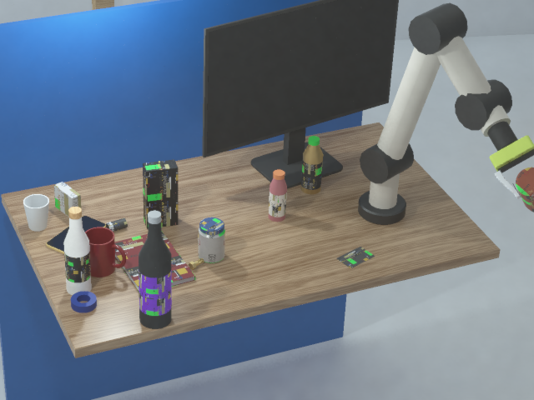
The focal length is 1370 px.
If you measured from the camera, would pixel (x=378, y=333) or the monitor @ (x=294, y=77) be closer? monitor @ (x=294, y=77)
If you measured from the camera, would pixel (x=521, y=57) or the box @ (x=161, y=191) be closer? box @ (x=161, y=191)
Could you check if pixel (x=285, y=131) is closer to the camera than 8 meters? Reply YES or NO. YES
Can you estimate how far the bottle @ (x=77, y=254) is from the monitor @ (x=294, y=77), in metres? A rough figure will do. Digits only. 0.8
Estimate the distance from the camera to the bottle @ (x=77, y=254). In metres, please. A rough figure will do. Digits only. 3.2
